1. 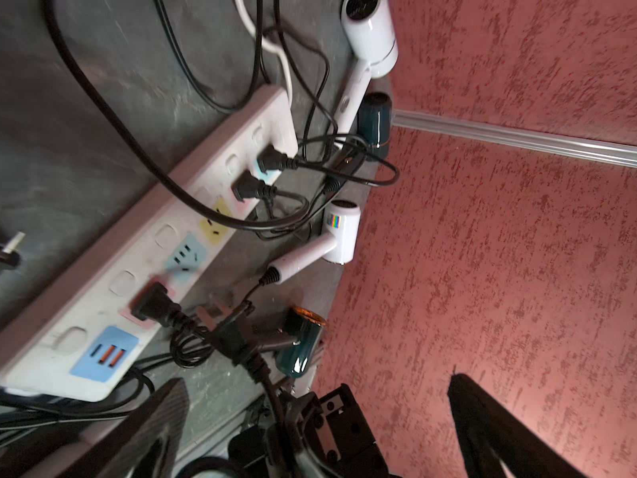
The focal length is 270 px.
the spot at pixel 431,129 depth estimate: 82.6 centimeters.
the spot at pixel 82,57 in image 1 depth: 15.8 centimeters.
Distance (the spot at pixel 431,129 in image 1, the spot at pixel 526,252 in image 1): 42.0 centimeters.
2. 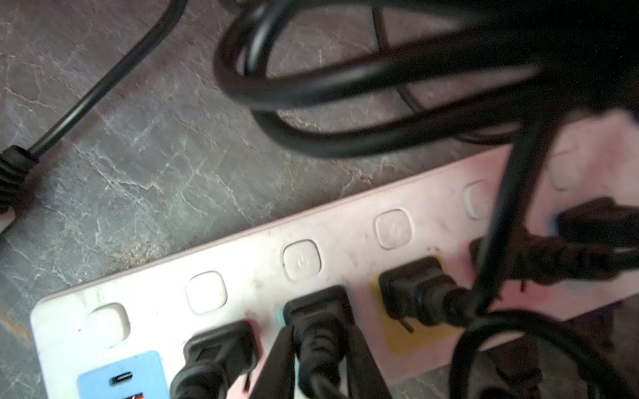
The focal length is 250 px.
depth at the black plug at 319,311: 9.5 centimeters.
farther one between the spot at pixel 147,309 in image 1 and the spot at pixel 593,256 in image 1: The spot at pixel 593,256 in image 1.
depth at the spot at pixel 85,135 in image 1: 17.1 centimeters.
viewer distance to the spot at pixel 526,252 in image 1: 71.9 centimeters.
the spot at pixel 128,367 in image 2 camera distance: 10.4 centimeters.
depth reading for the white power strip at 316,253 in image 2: 11.0 centimeters.
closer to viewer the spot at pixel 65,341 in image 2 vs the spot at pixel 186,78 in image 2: The spot at pixel 65,341 in image 2.
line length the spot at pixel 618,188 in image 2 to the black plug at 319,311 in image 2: 14.7 centimeters.
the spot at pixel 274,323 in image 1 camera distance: 51.1 centimeters.
